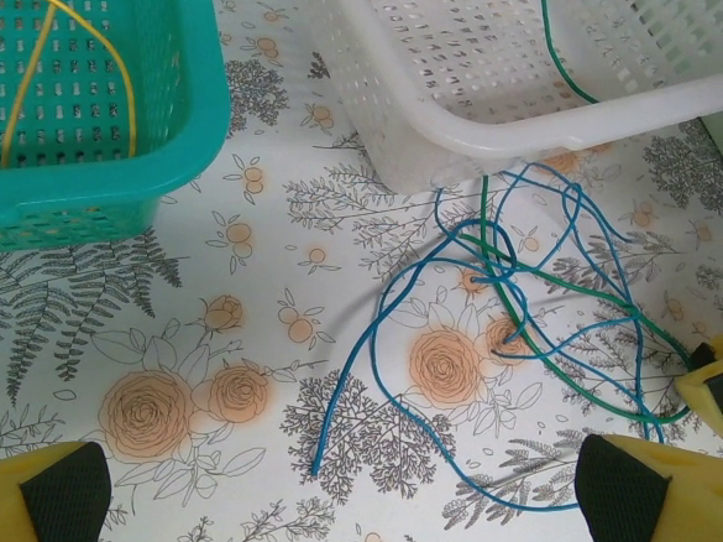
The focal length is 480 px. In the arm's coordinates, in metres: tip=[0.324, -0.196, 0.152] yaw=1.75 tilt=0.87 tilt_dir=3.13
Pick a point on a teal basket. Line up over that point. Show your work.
Teal basket: at (73, 189)
Going straight down, the gripper lands at: (273, 476)
Gap right in the image ≈ -0.069 m
Gap up in the image ≈ 0.072 m
Image right, in the arm's axes = (cos(yaw), sin(yaw)) = (cos(1.75), sin(1.75)) = (-0.178, 0.984)
Image up, in the arm's axes = (-sin(yaw), cos(yaw)) = (-0.984, -0.178)
Move = gap right × image right + gap up × image up = -0.069 × (-0.178, 0.984) + 0.072 × (-0.984, -0.178) = (-0.059, -0.081) m
Target = tip + move = (0.324, -0.196) + (-0.059, -0.081) = (0.265, -0.277) m
Length of the move = √((-0.059)² + (-0.081)²) = 0.100 m
Already lined up (within 0.02 m)? 0.100 ≥ 0.02, so no
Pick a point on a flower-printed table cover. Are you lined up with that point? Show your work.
Flower-printed table cover: at (186, 345)
Going straight down, the gripper lands at: (273, 476)
Gap right in the image ≈ -0.044 m
Gap up in the image ≈ 0.058 m
Image right, in the arm's axes = (cos(yaw), sin(yaw)) = (cos(1.75), sin(1.75)) = (-0.178, 0.984)
Image up, in the arm's axes = (-sin(yaw), cos(yaw)) = (-0.984, -0.178)
Move = gap right × image right + gap up × image up = -0.044 × (-0.178, 0.984) + 0.058 × (-0.984, -0.178) = (-0.049, -0.054) m
Target = tip + move = (0.324, -0.196) + (-0.049, -0.054) = (0.275, -0.250) m
Length of the move = √((-0.049)² + (-0.054)²) = 0.073 m
Lined up (within 0.02 m)? 0.073 ≥ 0.02, so no
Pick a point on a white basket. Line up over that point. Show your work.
White basket: at (455, 94)
Going straight down, the gripper lands at: (273, 476)
Gap right in the image ≈ 0.109 m
Gap up in the image ≈ 0.230 m
Image right, in the arm's axes = (cos(yaw), sin(yaw)) = (cos(1.75), sin(1.75)) = (-0.178, 0.984)
Image up, in the arm's axes = (-sin(yaw), cos(yaw)) = (-0.984, -0.178)
Move = gap right × image right + gap up × image up = 0.109 × (-0.178, 0.984) + 0.230 × (-0.984, -0.178) = (-0.246, 0.066) m
Target = tip + move = (0.324, -0.196) + (-0.246, 0.066) = (0.078, -0.130) m
Length of the move = √((-0.246)² + 0.066²) = 0.255 m
Already lined up (within 0.02 m)? 0.255 ≥ 0.02, so no
